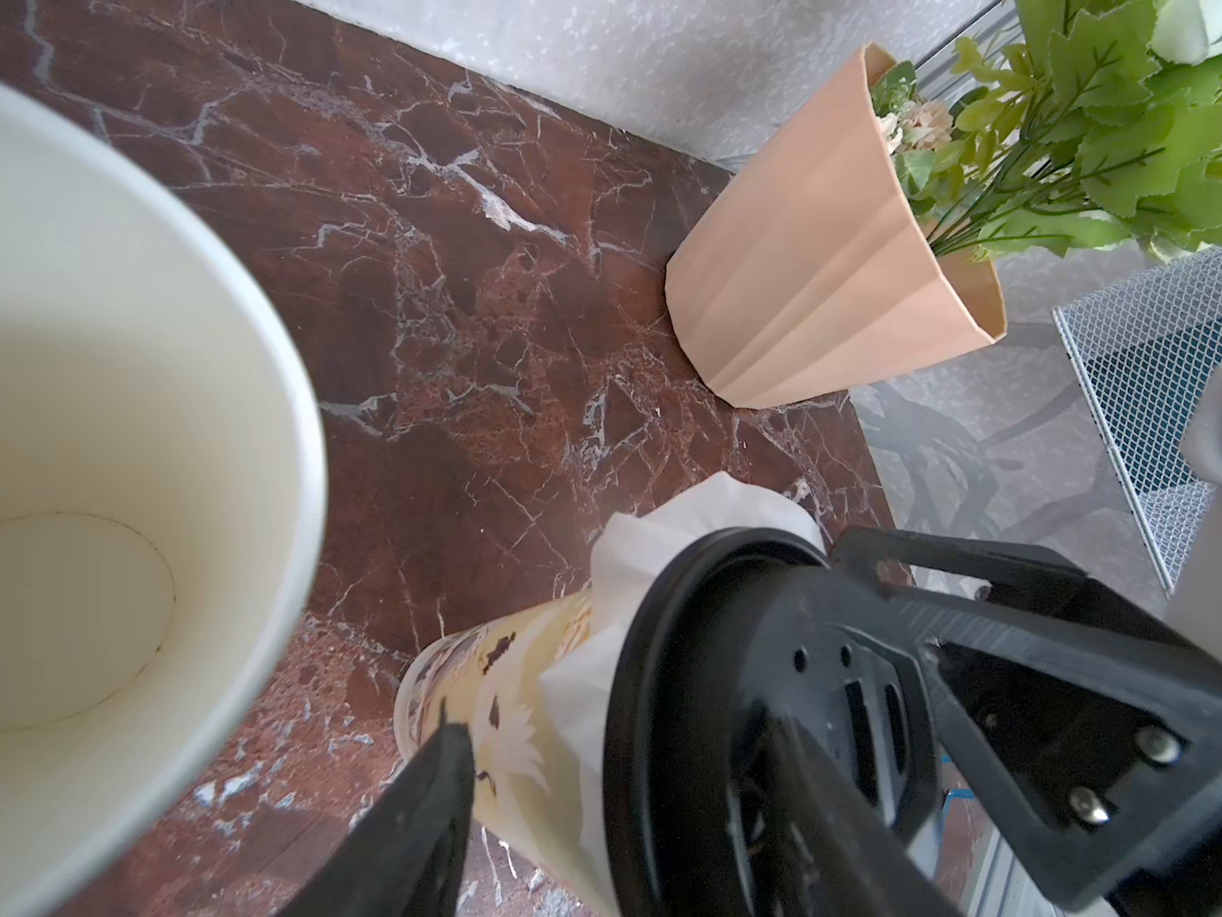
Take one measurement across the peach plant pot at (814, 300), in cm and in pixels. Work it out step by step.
Actual size ≈ 17.4 cm
Edges: (672, 319), (908, 205)
Apparent size = sqrt((908 - 672)^2 + (319 - 205)^2) = 262 px
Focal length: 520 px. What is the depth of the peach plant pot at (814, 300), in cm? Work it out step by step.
Distance = focal length * actual size / apparent size = 520 * 17.4 / 262 = 34.5 cm
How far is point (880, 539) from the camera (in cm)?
18.0
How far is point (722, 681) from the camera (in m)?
0.084
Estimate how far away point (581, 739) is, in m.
0.091
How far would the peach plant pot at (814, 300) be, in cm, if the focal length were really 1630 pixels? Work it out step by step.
Distance = focal length * actual size / apparent size = 1630 * 17.4 / 262 = 108.3 cm
